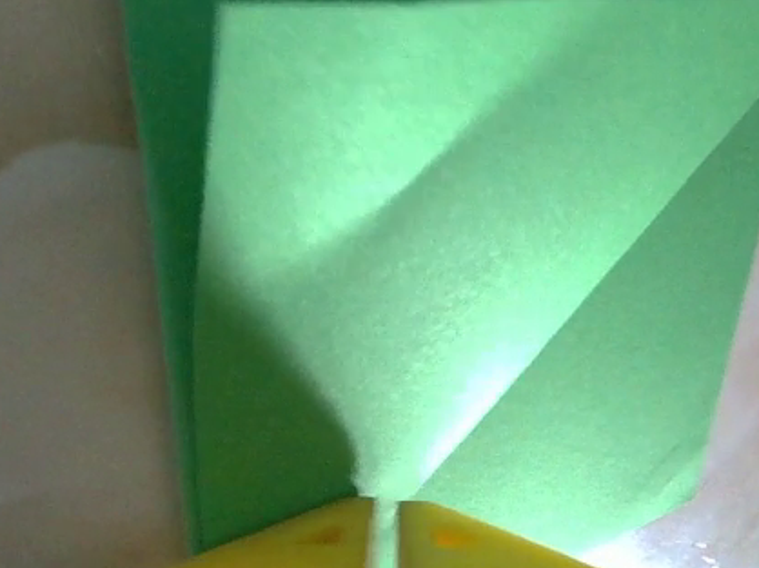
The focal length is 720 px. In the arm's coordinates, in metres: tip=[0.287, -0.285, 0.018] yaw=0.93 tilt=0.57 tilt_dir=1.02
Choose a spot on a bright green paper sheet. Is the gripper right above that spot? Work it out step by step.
Bright green paper sheet: at (463, 82)
Spot straight below the gripper: (383, 530)
Offset right in the image ~ 0.008 m
Offset up in the image ~ 0.057 m
Image right, in the arm's axes = (cos(yaw), sin(yaw)) = (cos(0.93), sin(0.93)) = (0.598, 0.802)
Image up, in the arm's axes = (-sin(yaw), cos(yaw)) = (-0.802, 0.598)
Move = offset right * image right + offset up * image up = 0.008 * (0.598, 0.802) + 0.057 * (-0.802, 0.598) = (-0.041, 0.041) m
Goal = tip + move = (0.287, -0.285) + (-0.041, 0.041) = (0.246, -0.244) m
Distance to move = sqrt((-0.041)**2 + 0.041**2) = 0.058 m
Lined up (within 0.02 m)? 0.058 >= 0.02, so no
